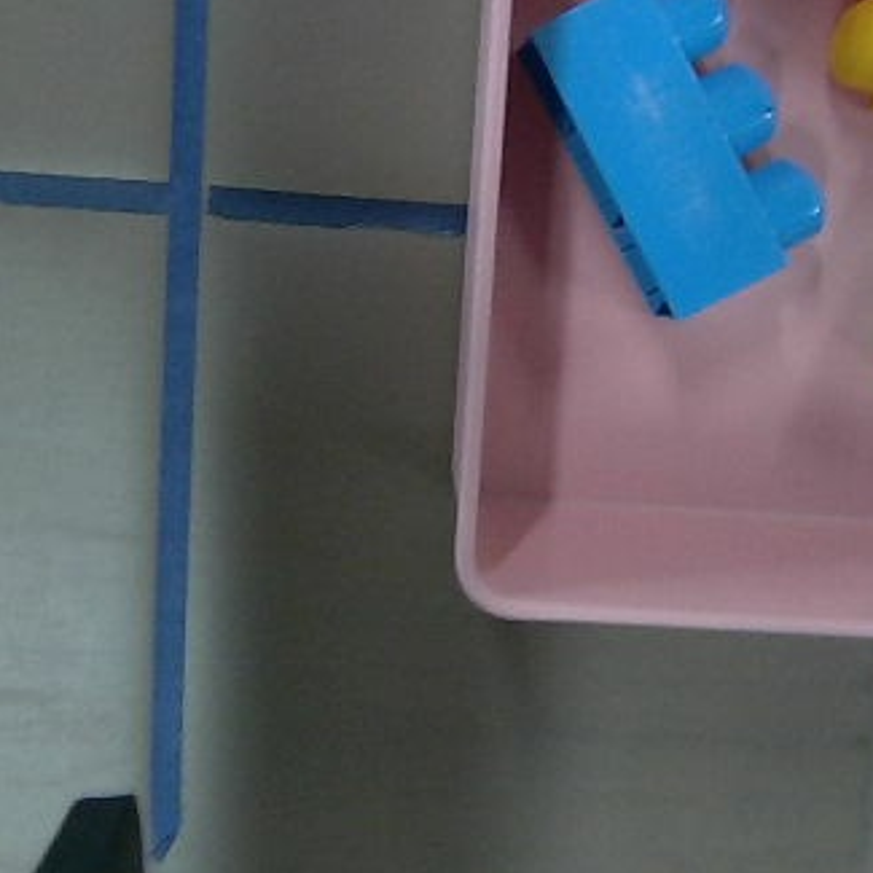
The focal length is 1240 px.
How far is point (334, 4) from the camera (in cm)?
39.9
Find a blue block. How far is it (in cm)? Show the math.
Pixel: (656, 132)
Endpoints: (589, 183), (768, 92)
Size in the image = √((768 − 589)² + (183 − 92)²) = 201 px
Actual size ≈ 6.1 cm
Depth = focal length × actual size ÷ size in the image = 1240 × 6.1 ÷ 201 = 37.6 cm
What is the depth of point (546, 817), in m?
0.435
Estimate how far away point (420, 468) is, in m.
0.421
